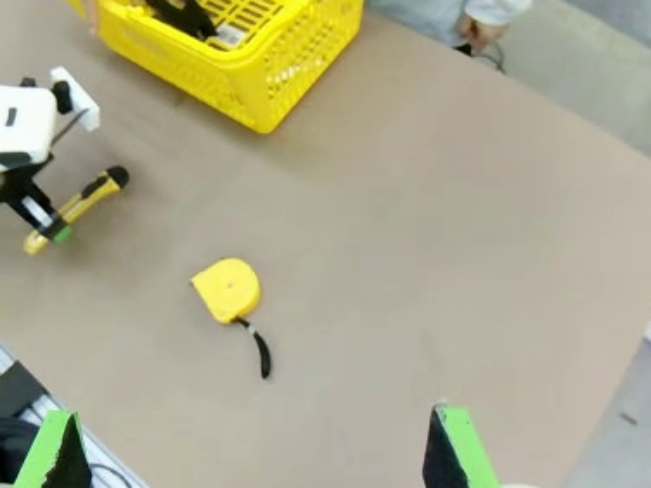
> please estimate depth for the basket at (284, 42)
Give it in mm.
577 millimetres.
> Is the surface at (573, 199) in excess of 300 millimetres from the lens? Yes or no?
Yes.
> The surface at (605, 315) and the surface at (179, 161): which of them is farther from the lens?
The surface at (179, 161).
